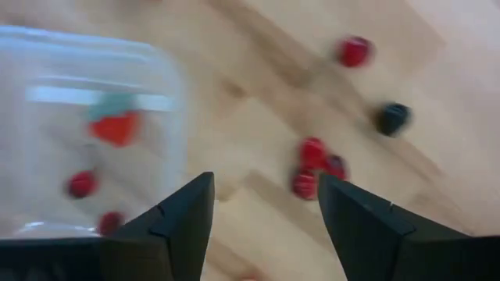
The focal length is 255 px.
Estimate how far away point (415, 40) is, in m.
0.212
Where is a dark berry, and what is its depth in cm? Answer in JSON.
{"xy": [392, 117], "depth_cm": 21.0}
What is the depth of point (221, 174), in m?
0.222
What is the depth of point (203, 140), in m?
0.217
